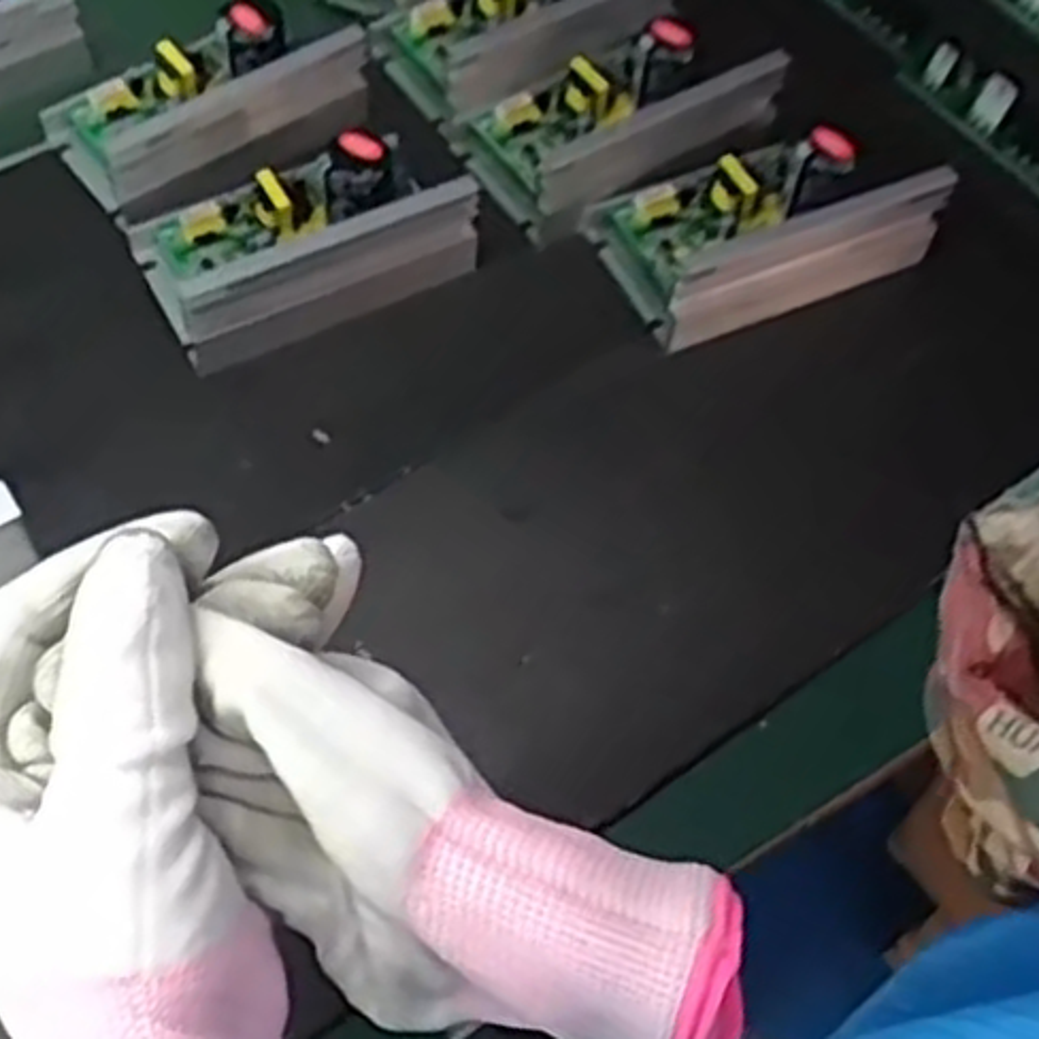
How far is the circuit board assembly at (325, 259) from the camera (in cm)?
55.4
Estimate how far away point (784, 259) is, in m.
0.535
